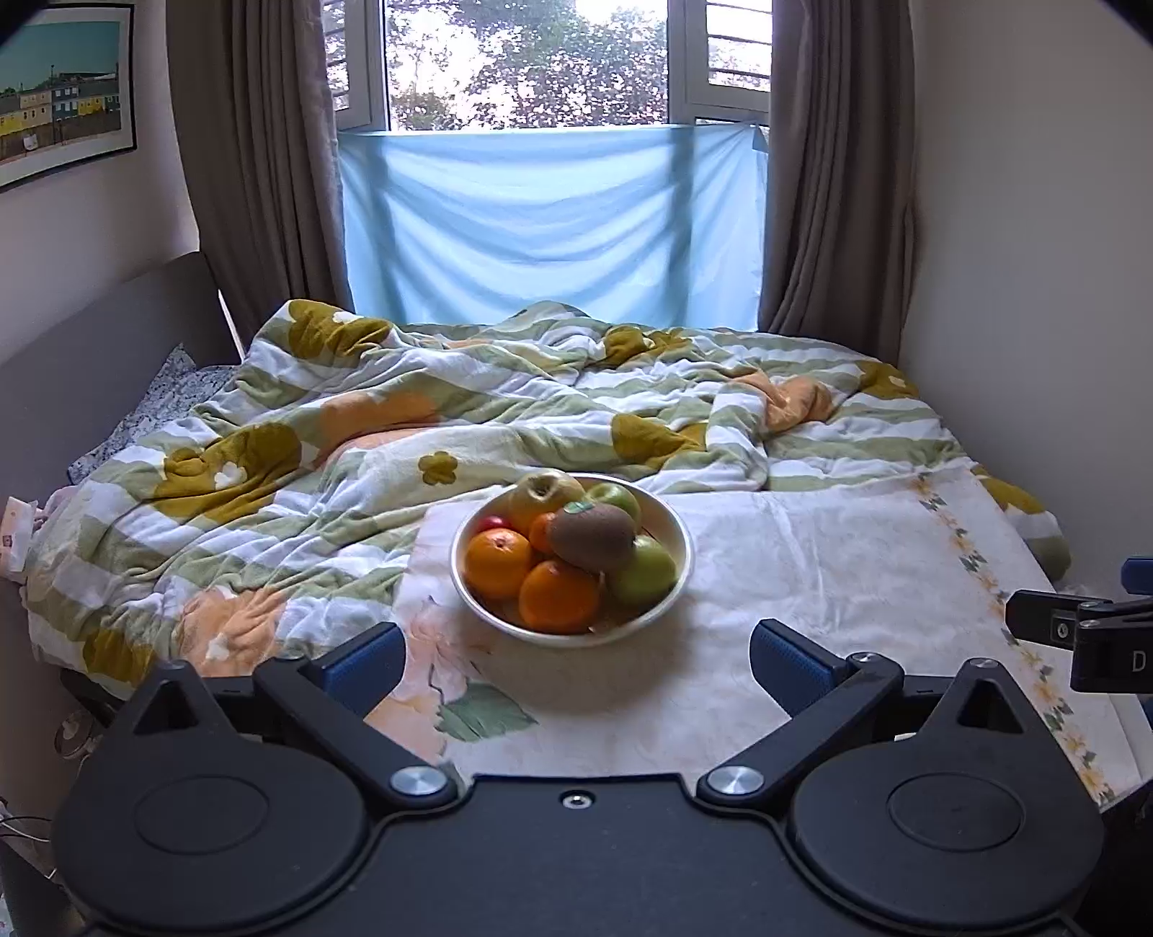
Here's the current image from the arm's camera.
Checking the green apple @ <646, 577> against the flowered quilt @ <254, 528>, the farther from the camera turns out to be the flowered quilt.
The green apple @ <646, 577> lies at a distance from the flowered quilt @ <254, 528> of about 72 centimeters.
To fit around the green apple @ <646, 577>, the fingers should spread 5 centimeters.
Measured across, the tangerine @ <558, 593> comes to 6 centimeters.
